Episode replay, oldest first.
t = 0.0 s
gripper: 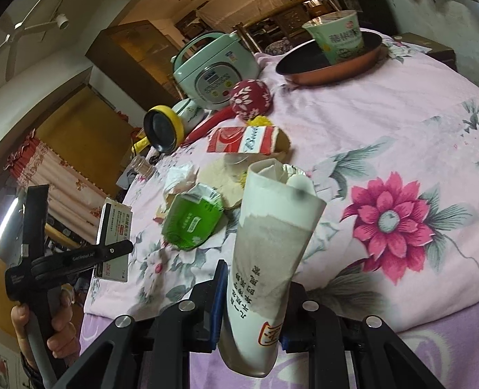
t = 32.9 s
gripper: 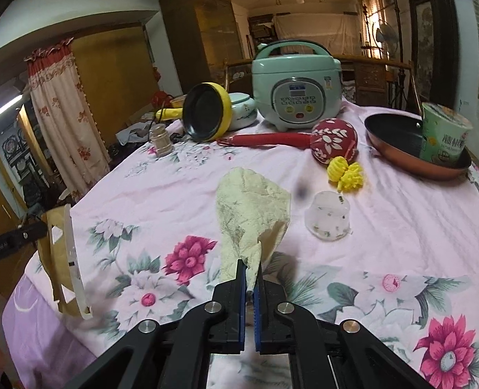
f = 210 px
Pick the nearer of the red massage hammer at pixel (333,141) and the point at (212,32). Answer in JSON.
{"answer": "red massage hammer at pixel (333,141)"}
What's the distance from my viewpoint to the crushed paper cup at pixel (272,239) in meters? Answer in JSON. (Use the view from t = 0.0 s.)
{"answer_m": 0.061}
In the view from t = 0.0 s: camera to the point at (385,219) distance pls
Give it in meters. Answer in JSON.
{"answer_m": 0.145}
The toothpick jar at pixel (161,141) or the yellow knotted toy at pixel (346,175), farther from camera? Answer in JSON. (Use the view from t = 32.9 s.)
{"answer": "toothpick jar"}
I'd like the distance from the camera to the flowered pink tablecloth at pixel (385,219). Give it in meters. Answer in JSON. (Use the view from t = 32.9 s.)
{"answer_m": 0.214}
